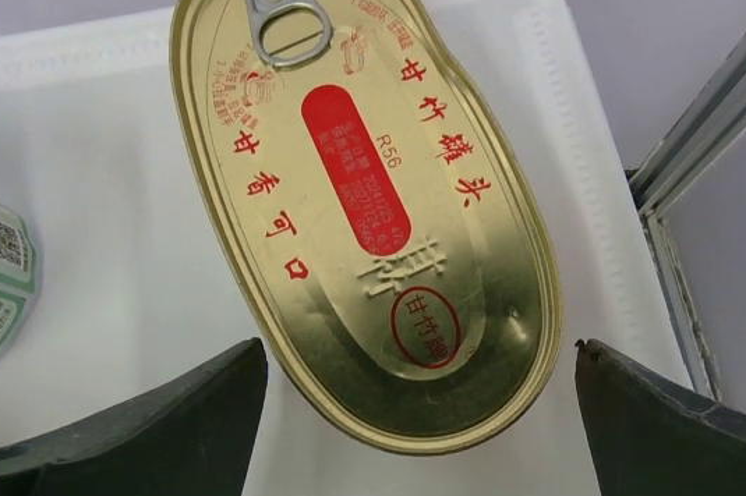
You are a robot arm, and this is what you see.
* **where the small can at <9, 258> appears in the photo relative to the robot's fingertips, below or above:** Above.
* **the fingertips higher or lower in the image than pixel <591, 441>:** Higher.
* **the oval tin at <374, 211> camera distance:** 5 inches.
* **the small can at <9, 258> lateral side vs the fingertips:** Left.
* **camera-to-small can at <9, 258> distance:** 6 inches.
